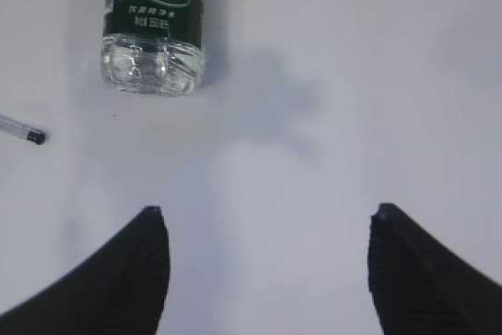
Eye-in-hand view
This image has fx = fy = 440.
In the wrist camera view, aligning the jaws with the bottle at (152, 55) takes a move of 6.6 cm to the left and 0.1 cm up.
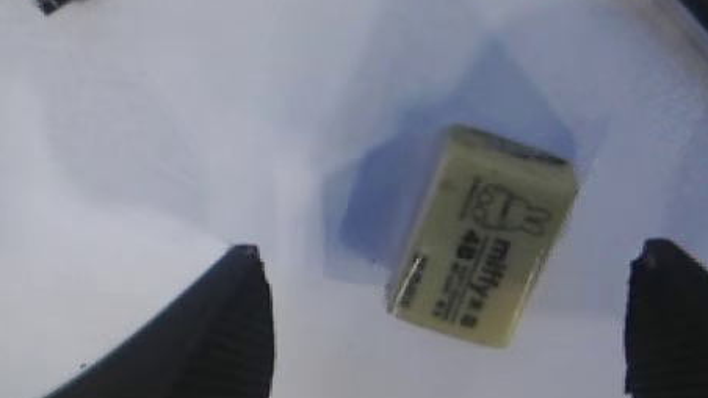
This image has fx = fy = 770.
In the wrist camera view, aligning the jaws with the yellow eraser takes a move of 0.9 cm to the right and 1.0 cm up.
